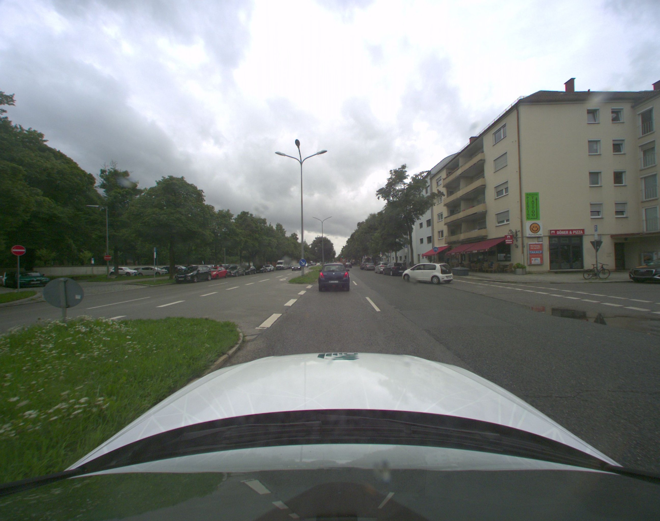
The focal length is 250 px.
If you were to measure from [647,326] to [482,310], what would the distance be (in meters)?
3.31

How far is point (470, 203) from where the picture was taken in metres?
31.1

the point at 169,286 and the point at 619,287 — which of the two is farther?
the point at 169,286

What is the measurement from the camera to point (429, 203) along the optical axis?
82.1 ft

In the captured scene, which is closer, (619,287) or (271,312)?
(271,312)

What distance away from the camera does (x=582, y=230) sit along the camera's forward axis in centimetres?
2114

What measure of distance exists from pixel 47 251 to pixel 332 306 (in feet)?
175

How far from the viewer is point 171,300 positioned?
11.1 meters

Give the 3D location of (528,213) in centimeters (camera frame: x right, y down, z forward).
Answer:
(1666, -387, 2125)

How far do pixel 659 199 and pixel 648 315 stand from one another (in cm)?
2324

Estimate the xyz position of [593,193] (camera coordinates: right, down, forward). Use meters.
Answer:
(22.41, -5.61, 21.34)

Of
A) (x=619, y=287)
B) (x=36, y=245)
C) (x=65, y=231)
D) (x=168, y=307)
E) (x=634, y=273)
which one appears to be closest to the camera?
(x=168, y=307)

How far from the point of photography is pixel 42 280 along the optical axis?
21381 millimetres

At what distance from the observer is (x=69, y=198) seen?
1262 inches

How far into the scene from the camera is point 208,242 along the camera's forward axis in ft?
109

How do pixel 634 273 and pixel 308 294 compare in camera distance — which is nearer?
pixel 308 294

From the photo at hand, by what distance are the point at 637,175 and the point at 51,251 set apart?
7251 cm

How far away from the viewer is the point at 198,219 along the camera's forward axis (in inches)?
994

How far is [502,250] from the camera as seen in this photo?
27.9 meters

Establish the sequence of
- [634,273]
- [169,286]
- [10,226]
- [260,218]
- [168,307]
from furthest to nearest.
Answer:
[260,218] → [169,286] → [634,273] → [10,226] → [168,307]

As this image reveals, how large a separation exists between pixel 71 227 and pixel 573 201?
173ft

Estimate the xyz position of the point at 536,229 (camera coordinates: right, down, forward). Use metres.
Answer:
(17.18, -2.45, 21.03)

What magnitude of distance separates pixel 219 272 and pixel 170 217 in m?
8.47
